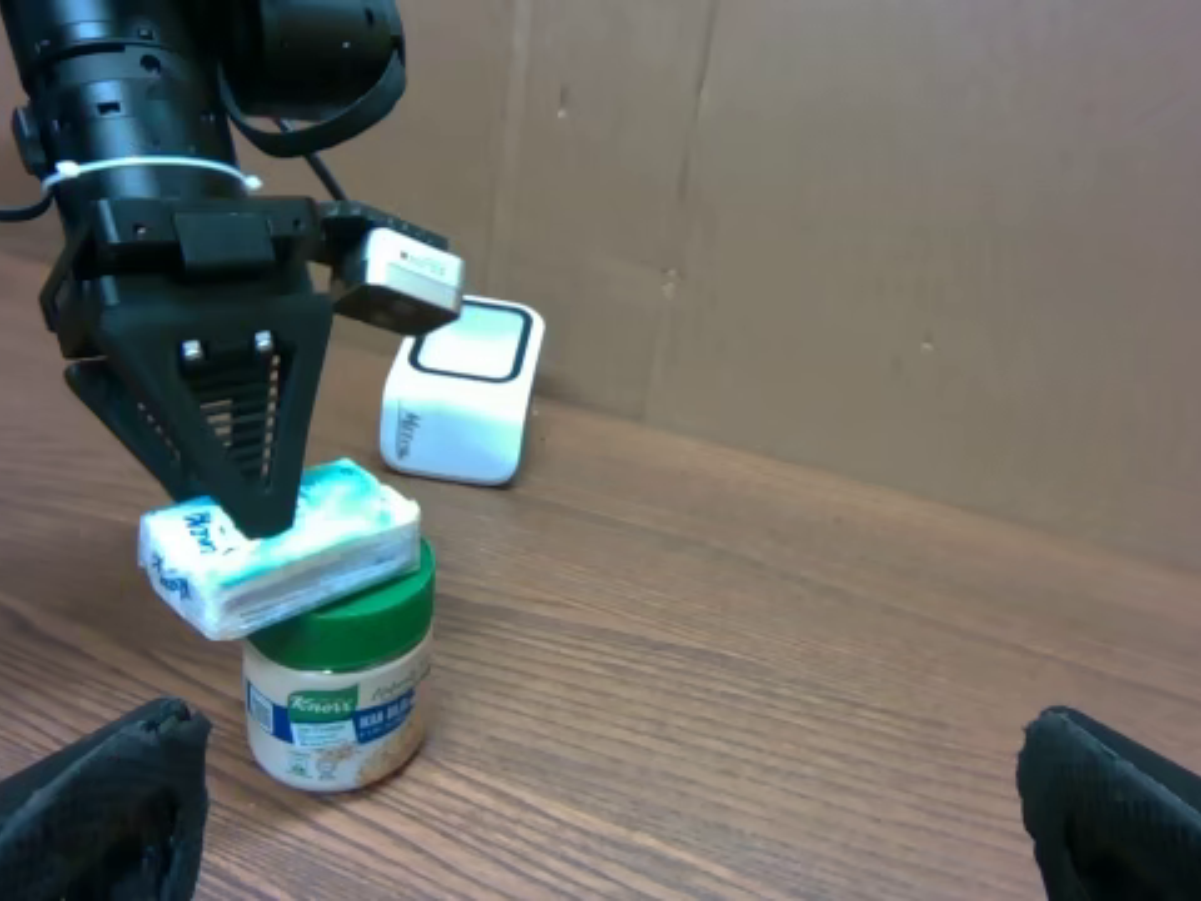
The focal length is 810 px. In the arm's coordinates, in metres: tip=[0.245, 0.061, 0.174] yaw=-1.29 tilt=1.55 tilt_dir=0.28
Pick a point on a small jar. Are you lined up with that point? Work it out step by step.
Small jar: pixel (336, 664)
Spot straight below the gripper: below the image
Offset right in the image ≈ -0.079 m
Offset up in the image ≈ 0.136 m
Image right, in the arm's axes = (cos(yaw), sin(yaw)) = (cos(-1.29), sin(-1.29)) = (0.277, -0.961)
Image up, in the arm's axes = (-sin(yaw), cos(yaw)) = (0.961, 0.277)
Move = offset right × image right + offset up × image up = -0.079 × (0.277, -0.961) + 0.136 × (0.961, 0.277) = (0.109, 0.114) m
Target = tip + move = (0.245, 0.061) + (0.109, 0.114) = (0.354, 0.175) m
Length of the move = √(0.109² + 0.114²) = 0.158 m
Lined up (within 0.02 m)? 0.158 ≥ 0.02, so no
